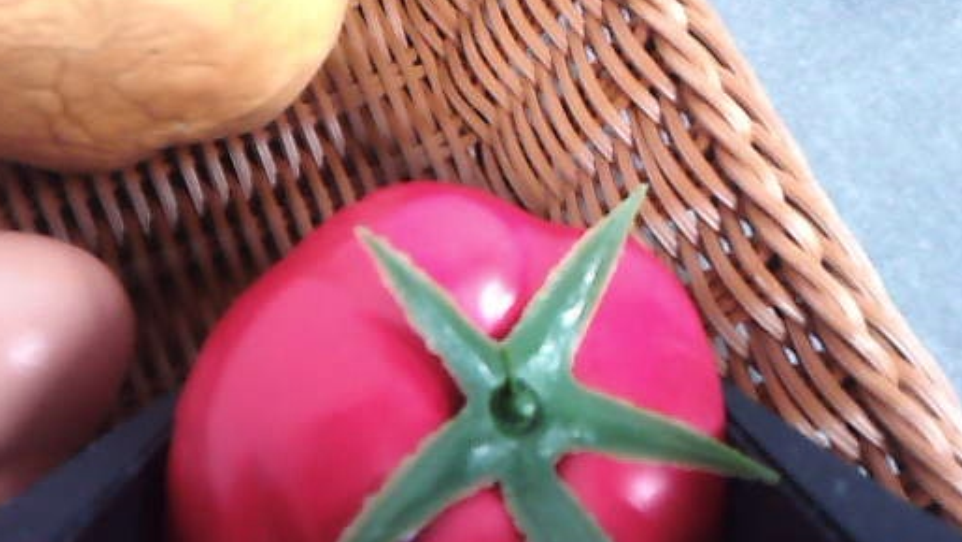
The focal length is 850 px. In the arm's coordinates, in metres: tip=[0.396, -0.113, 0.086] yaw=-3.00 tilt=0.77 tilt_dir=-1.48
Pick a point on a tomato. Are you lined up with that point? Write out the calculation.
Tomato: at (447, 432)
Going straight down, the gripper lands at: (458, 402)
Gap right in the image ≈ -0.003 m
Gap up in the image ≈ -0.009 m
Image right, in the arm's axes = (cos(yaw), sin(yaw)) = (cos(-3.00), sin(-3.00)) = (-0.990, -0.141)
Image up, in the arm's axes = (-sin(yaw), cos(yaw)) = (0.141, -0.990)
Move = gap right · image right + gap up · image up = -0.003 · (-0.990, -0.141) + (-0.009) · (0.141, -0.990) = (0.002, 0.009) m
Target = tip + move = (0.396, -0.113) + (0.002, 0.009) = (0.398, -0.104) m
Length of the move = √(0.002² + 0.009²) = 0.009 m
Lined up (within 0.02 m)? 0.009 < 0.02, so yes
